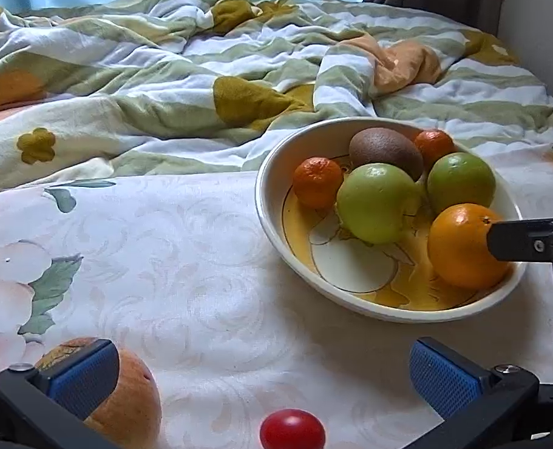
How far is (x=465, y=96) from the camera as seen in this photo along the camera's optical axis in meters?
0.840

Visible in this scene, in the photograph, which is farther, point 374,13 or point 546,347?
point 374,13

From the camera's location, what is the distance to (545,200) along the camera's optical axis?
36.1 centimetres

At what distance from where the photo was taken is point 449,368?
0.113 metres

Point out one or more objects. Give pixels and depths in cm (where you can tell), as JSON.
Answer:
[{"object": "big orange", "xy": [461, 246], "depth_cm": 25.7}, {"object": "rumpled striped duvet", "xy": [81, 89]}, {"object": "cream bowl", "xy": [269, 205], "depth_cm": 29.8}, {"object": "red cherry tomato", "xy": [292, 435], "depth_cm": 19.6}, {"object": "peach-coloured fruit", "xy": [128, 401], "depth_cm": 17.4}, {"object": "floral cloth", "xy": [173, 278], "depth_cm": 28.6}]

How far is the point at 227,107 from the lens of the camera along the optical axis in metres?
0.698

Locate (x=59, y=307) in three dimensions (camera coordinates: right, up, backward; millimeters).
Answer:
(-139, -52, -264)

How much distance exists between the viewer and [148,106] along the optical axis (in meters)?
0.691

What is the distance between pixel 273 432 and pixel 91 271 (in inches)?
6.47

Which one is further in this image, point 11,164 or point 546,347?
point 11,164

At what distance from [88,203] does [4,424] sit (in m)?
0.271

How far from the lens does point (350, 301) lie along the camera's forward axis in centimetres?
23.9

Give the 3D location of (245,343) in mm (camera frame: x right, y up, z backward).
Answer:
(-18, -69, -255)

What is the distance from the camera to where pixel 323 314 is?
27.2 cm

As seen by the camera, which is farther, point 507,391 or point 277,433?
point 277,433

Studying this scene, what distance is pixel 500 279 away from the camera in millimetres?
261

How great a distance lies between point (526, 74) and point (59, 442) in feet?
3.685
